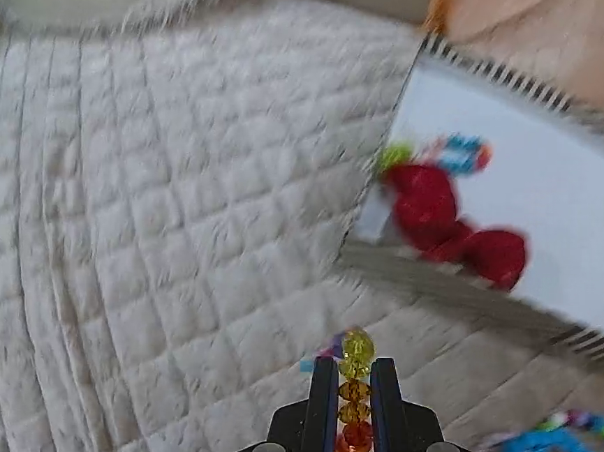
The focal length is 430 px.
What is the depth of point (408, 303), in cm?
25.1
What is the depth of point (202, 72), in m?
0.313
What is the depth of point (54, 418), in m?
0.176
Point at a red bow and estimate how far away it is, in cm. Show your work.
Location: (424, 208)
Endpoints: (385, 173), (516, 282)
Size in the image = sqrt((516 - 385)^2 + (282 - 173)^2) = 170 px
Actual size: about 10.8 cm
Distance from the camera = focal length * actual size / size in the image = 430 * 10.8 / 170 = 27.3 cm
